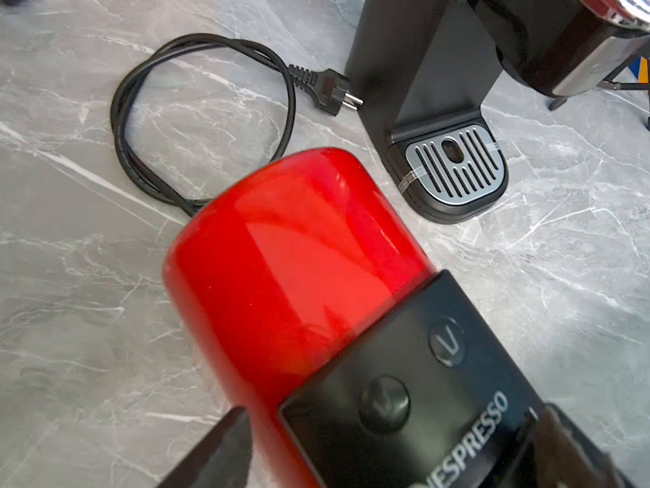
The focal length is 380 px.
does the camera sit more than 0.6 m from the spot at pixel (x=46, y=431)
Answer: No
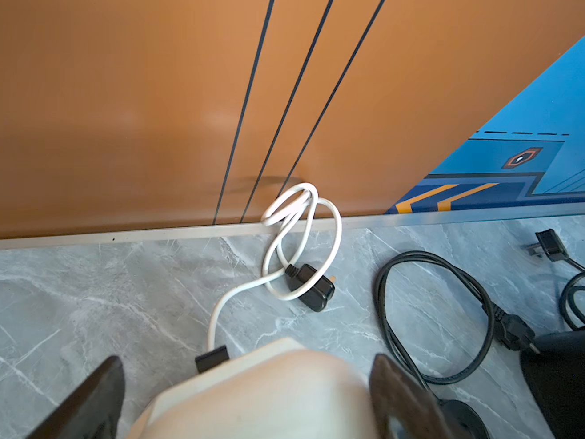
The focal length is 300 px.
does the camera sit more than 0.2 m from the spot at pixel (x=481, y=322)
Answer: Yes
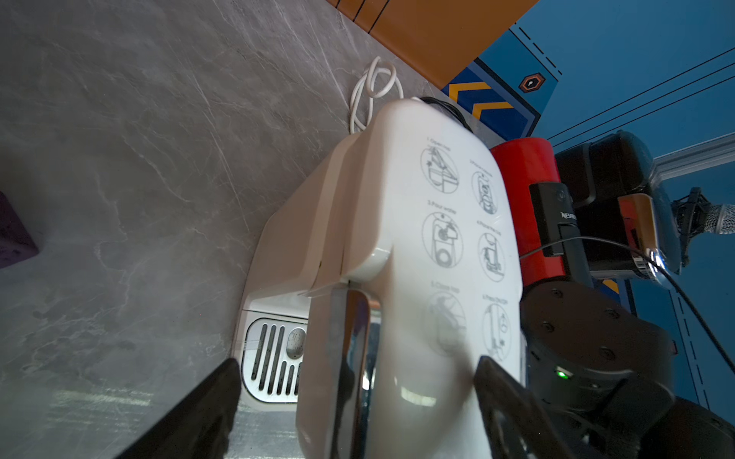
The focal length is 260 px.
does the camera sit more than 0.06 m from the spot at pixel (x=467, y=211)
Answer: Yes
